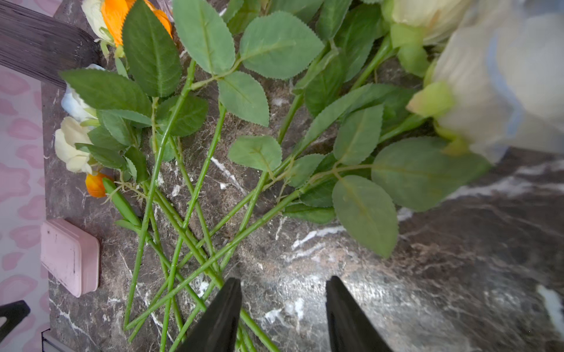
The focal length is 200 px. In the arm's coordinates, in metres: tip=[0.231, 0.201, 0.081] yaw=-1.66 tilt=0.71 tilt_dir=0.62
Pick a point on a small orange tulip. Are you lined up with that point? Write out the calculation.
Small orange tulip: pixel (95, 186)
Where the gripper would land if lowered vertically: (326, 248)
Gap right in the picture: about -0.340 m
Gap up in the picture: about 0.046 m
Picture right, in the arm's axes = (cos(yaw), sin(yaw)) = (cos(-1.66), sin(-1.66)) = (-0.089, -0.996)
Picture up, in the arm's axes = (-sin(yaw), cos(yaw)) = (0.996, -0.089)
Move = gap right * picture right + gap up * picture up = -0.340 * (-0.089, -0.996) + 0.046 * (0.996, -0.089) = (0.076, 0.335) m
Target = tip + move = (0.231, 0.201) + (0.076, 0.335) = (0.307, 0.536) m
Distance to move = sqrt(0.076^2 + 0.335^2) = 0.344 m
Lined up (within 0.02 m)? 0.344 >= 0.02, so no
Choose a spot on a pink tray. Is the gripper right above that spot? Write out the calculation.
Pink tray: pixel (69, 246)
Where the gripper would land if lowered vertically: (326, 248)
Gap right in the picture: about -0.425 m
Gap up in the picture: about -0.048 m
Picture right, in the arm's axes = (cos(yaw), sin(yaw)) = (cos(-1.66), sin(-1.66)) = (-0.089, -0.996)
Picture up, in the arm's axes = (-sin(yaw), cos(yaw)) = (0.996, -0.089)
Move = gap right * picture right + gap up * picture up = -0.425 * (-0.089, -0.996) + (-0.048) * (0.996, -0.089) = (-0.010, 0.428) m
Target = tip + move = (0.231, 0.201) + (-0.010, 0.428) = (0.221, 0.629) m
Distance to move = sqrt((-0.010)^2 + 0.428^2) = 0.428 m
Lined up (within 0.02 m)? 0.428 >= 0.02, so no
